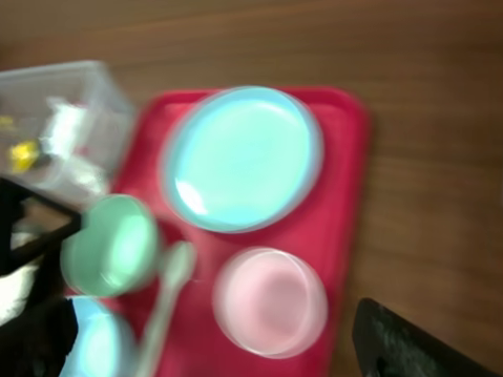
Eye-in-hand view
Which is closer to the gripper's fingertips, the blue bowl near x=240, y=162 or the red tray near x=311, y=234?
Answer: the red tray
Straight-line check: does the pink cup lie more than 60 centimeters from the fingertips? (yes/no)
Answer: no
